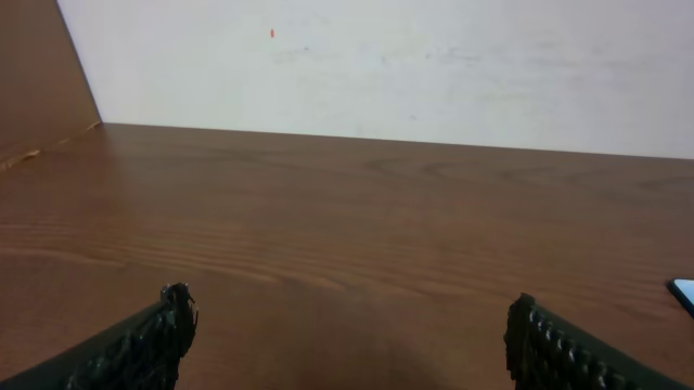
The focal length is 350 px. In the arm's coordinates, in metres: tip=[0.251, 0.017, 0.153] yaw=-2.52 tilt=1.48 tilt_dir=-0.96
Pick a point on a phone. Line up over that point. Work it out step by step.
Phone: at (676, 287)
Going straight down, the gripper lands: below the image
Error right in the image ≈ 0.303 m
Error up in the image ≈ 0.164 m
Image right, in the arm's axes = (cos(yaw), sin(yaw)) = (cos(-2.52), sin(-2.52)) = (-0.813, -0.582)
Image up, in the arm's axes = (-sin(yaw), cos(yaw)) = (0.582, -0.813)
Move = error right × image right + error up × image up = 0.303 × (-0.813, -0.582) + 0.164 × (0.582, -0.813) = (-0.151, -0.310) m
Target = tip + move = (0.251, 0.017) + (-0.151, -0.310) = (0.100, -0.293) m
Distance to move = √((-0.151)² + (-0.310)²) = 0.345 m
Lined up before moving (within 0.02 m)? 0.345 ≥ 0.02, so no
